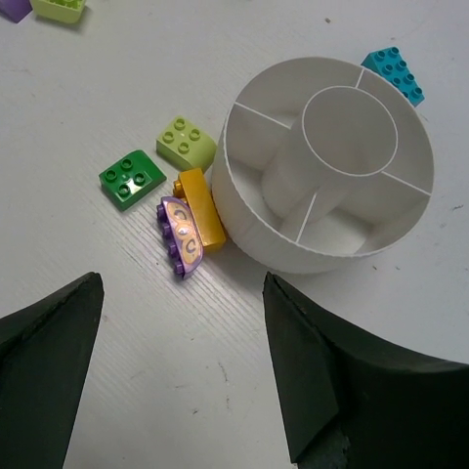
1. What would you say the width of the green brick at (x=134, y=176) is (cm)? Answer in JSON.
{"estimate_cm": 4.6}
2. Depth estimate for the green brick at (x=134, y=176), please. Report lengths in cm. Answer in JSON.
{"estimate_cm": 31.1}
